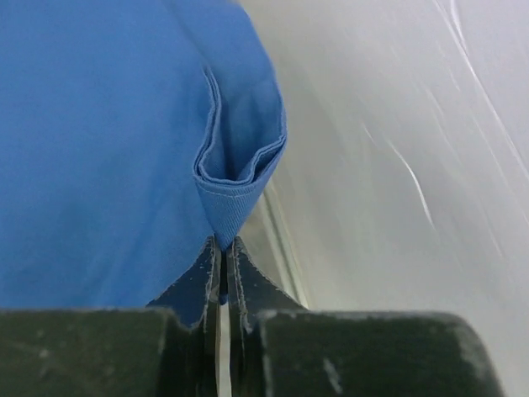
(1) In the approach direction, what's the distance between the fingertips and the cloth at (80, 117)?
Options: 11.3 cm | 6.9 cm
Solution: 11.3 cm
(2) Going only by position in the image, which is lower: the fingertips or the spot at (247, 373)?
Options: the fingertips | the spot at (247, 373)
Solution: the spot at (247, 373)
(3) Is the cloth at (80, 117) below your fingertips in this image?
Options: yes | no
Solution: no
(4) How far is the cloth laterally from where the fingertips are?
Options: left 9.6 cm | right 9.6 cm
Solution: left 9.6 cm
